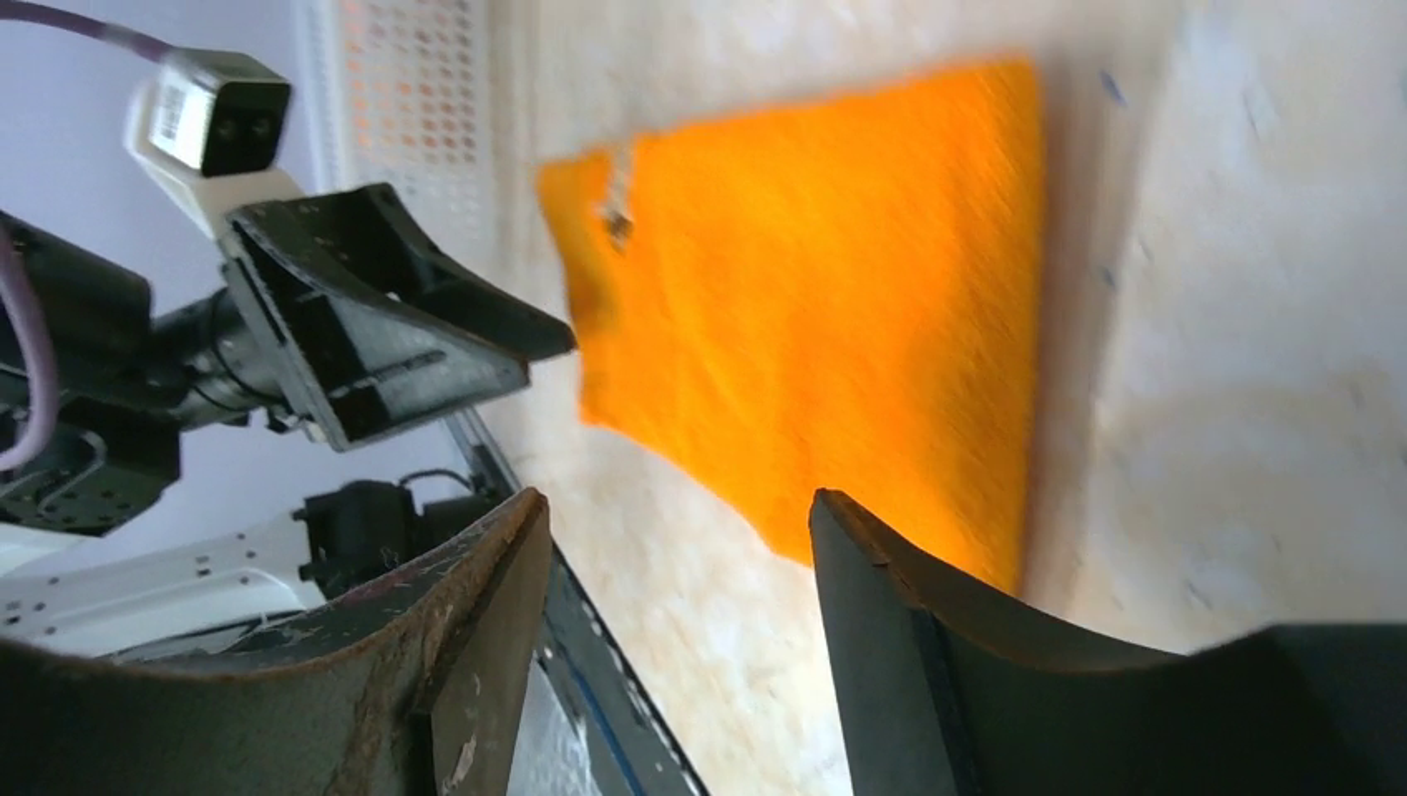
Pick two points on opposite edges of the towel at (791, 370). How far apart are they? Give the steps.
Real size ≈ 12.9 cm
Opposite edges: (791, 106), (791, 558)
Size in the image = 558 − 106 = 452 px
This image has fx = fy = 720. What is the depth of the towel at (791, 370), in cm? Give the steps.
Depth = focal length × real size ÷ size in the image = 720 × 12.9 ÷ 452 = 20.5 cm
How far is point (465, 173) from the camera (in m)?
0.49
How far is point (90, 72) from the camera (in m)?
0.61
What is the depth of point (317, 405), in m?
0.28
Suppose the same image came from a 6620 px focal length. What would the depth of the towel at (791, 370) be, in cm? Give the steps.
Depth = focal length × real size ÷ size in the image = 6620 × 12.9 ÷ 452 = 188.9 cm
